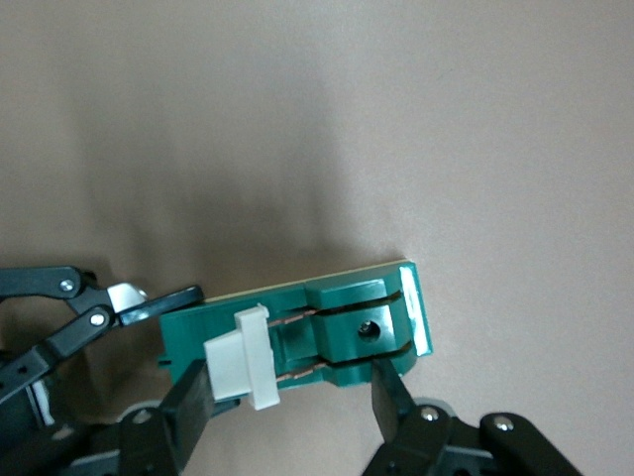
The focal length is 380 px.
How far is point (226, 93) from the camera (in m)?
0.199
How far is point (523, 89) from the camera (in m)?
0.198
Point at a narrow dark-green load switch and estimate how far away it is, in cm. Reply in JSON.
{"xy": [267, 341], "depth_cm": 15.1}
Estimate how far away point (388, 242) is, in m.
0.199
